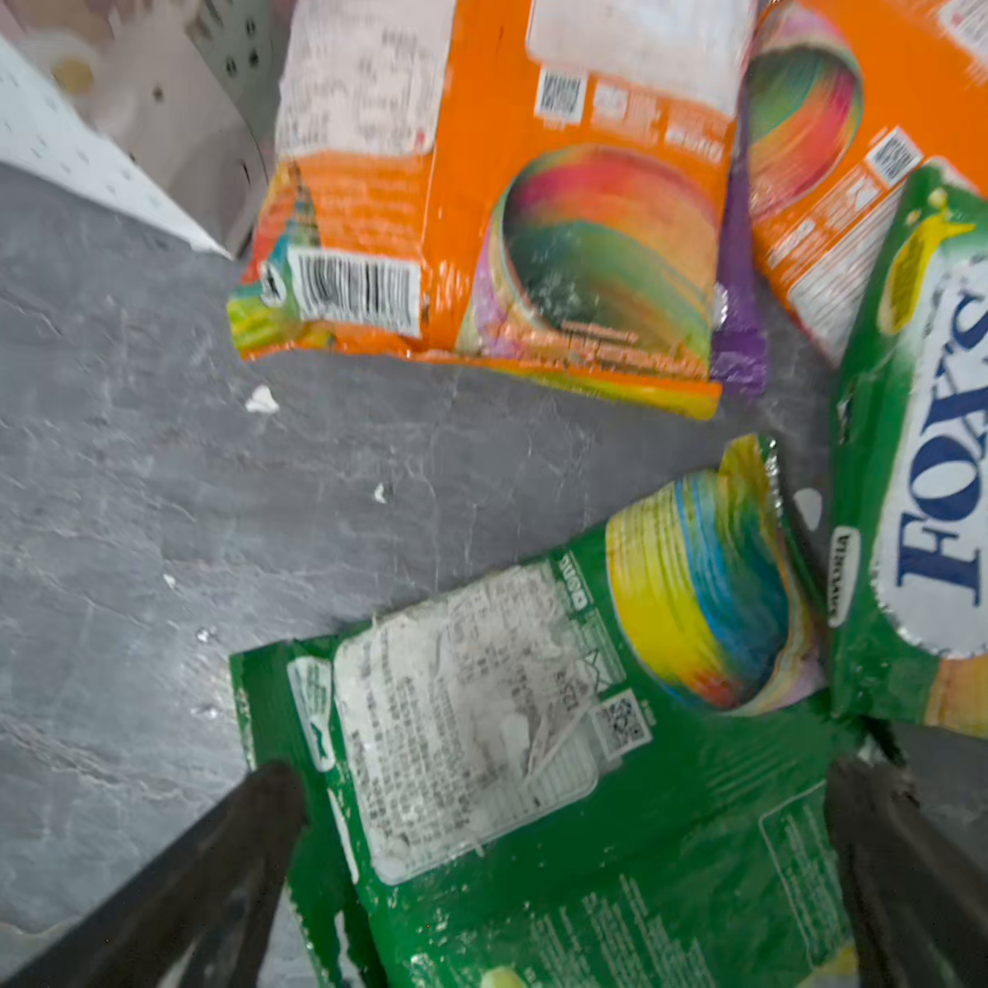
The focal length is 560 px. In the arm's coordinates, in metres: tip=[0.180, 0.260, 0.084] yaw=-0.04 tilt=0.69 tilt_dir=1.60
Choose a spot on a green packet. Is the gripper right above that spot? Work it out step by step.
Green packet: pixel (517, 743)
Spot straight below the gripper: (561, 735)
Error right in the picture ≈ -0.011 m
Error up in the picture ≈ -0.001 m
Picture right, in the arm's axes = (cos(yaw), sin(yaw)) = (cos(-0.04), sin(-0.04)) = (0.999, -0.040)
Picture up, in the arm's axes = (-sin(yaw), cos(yaw)) = (0.040, 0.999)
Move = error right * picture right + error up * picture up = -0.011 * (0.999, -0.040) + (-0.001) * (0.040, 0.999) = (-0.011, -0.001) m
Goal = tip + move = (0.180, 0.260) + (-0.011, -0.001) = (0.169, 0.259) m
Length of the move = sqrt((-0.011)^2 + (-0.001)^2) = 0.011 m
Lined up (within 0.02 m)? 0.011 < 0.02, so yes
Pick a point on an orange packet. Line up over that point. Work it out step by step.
Orange packet: pixel (498, 196)
Spot straight below the gripper: (561, 735)
Error right in the picture ≈ -0.014 m
Error up in the picture ≈ 0.122 m
Picture right, in the arm's axes = (cos(yaw), sin(yaw)) = (cos(-0.04), sin(-0.04)) = (0.999, -0.040)
Picture up, in the arm's axes = (-sin(yaw), cos(yaw)) = (0.040, 0.999)
Move = error right * picture right + error up * picture up = -0.014 * (0.999, -0.040) + 0.122 * (0.040, 0.999) = (-0.009, 0.122) m
Goal = tip + move = (0.180, 0.260) + (-0.009, 0.122) = (0.171, 0.382) m
Length of the move = sqrt((-0.009)^2 + 0.122^2) = 0.122 m
Already lined up (within 0.02 m)? 0.122 >= 0.02, so no
